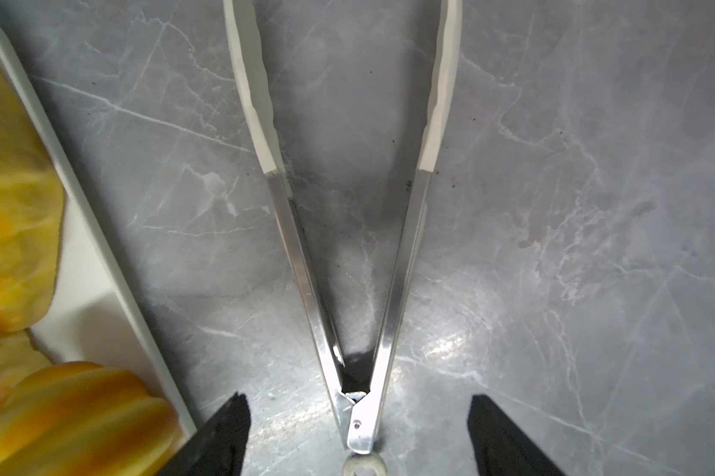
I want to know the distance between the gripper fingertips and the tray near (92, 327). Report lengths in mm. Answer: 163 mm
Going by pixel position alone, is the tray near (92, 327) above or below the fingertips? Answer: above
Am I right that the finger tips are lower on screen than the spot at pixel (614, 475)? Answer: no
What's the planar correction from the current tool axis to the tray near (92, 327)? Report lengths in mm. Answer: left: 147 mm, then down: 23 mm
